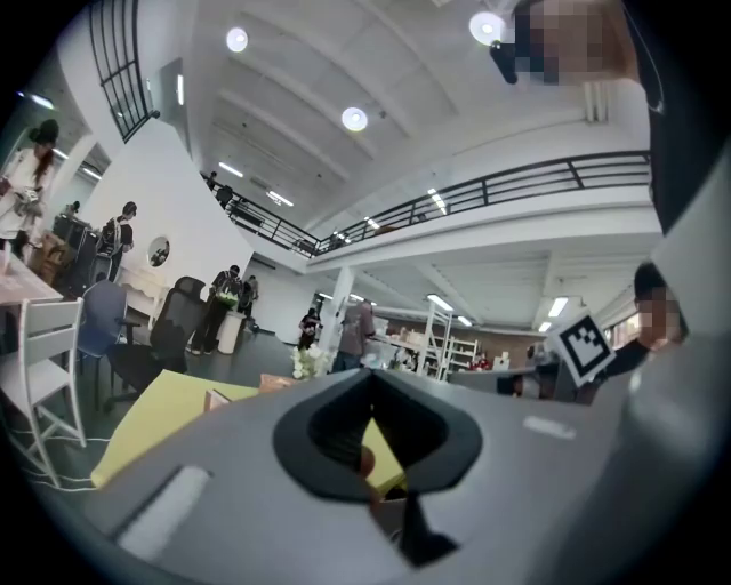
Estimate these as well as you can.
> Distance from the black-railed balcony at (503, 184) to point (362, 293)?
The segment joining point (362, 293) and the black-railed balcony at (503, 184) has a length of 4.59 m.
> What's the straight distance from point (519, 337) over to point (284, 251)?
The segment joining point (519, 337) and point (284, 251) has a length of 8.75 m.
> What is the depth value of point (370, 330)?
Point (370, 330) appears at a camera distance of 2.28 m.
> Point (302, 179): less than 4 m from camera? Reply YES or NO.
NO
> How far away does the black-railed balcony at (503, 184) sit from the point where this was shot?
Along the camera's viewing axis, the black-railed balcony at (503, 184) is 1.95 m out.
